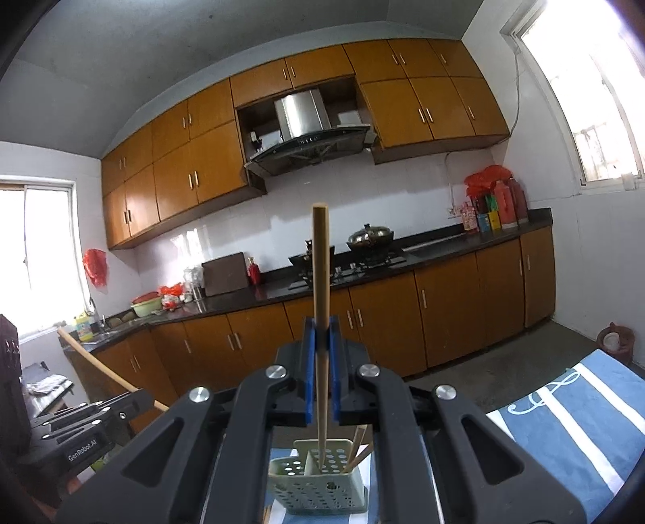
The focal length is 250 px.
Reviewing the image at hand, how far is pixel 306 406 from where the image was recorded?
66 mm

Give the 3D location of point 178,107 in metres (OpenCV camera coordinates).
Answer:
(-1.173, -1.274, 1.490)

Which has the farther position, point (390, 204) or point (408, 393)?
point (390, 204)

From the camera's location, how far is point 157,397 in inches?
52.46

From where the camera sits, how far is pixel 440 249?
4.693 ft

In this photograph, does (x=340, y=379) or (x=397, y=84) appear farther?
(x=397, y=84)

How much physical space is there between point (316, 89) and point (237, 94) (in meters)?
0.589

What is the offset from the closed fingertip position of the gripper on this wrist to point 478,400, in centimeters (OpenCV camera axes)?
(84.4, 70.3, 85.0)

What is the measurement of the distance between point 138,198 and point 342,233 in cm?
175.1

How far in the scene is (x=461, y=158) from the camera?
5.620ft

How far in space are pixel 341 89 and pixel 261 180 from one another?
3.119ft

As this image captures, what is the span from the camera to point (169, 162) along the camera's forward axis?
5.083 ft

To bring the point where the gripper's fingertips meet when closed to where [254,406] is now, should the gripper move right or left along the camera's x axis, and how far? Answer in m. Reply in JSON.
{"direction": "left", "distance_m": 0.020}

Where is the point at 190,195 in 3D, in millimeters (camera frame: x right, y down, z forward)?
(-941, -487, 1566)

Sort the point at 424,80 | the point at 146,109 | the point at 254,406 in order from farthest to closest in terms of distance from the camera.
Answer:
1. the point at 146,109
2. the point at 424,80
3. the point at 254,406

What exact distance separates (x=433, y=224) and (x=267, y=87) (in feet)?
5.363

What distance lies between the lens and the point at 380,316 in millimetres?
1346

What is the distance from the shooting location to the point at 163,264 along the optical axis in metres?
2.059

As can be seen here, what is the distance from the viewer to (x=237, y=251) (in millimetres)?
1964

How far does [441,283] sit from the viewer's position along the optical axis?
129.5cm

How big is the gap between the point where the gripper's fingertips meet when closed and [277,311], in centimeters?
130.8

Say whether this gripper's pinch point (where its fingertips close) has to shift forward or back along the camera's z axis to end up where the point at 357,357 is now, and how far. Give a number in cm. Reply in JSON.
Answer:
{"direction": "back", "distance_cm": 4.0}

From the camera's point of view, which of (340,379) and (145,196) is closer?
(340,379)

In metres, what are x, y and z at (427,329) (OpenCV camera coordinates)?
(0.629, 0.392, 1.334)

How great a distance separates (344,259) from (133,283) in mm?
2118

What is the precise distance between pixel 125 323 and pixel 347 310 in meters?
1.931

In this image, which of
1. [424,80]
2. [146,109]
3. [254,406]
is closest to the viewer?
[254,406]
